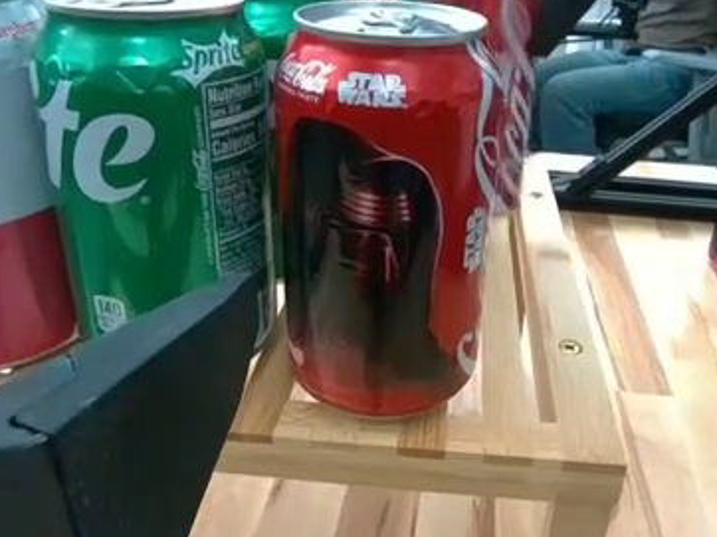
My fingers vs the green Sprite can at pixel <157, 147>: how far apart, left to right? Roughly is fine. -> Left 8 cm
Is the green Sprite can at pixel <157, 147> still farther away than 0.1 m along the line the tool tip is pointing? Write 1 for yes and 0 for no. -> 0
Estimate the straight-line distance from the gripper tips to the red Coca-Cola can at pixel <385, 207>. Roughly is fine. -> 6 cm
